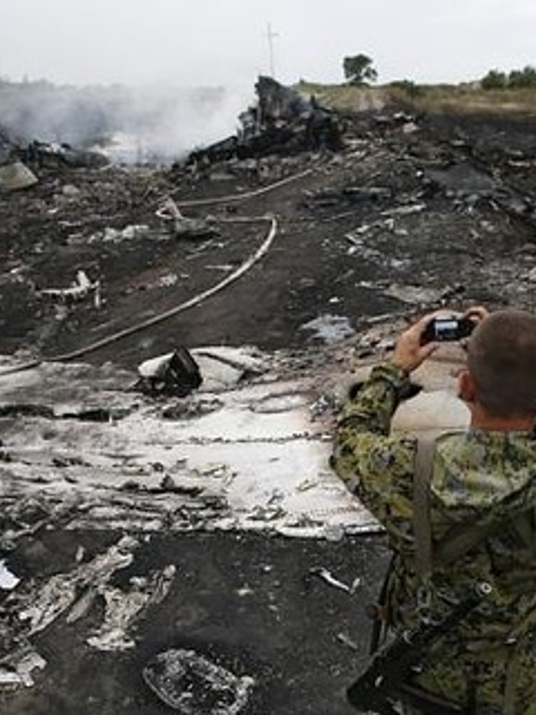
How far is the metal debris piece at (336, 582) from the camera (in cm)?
362.1
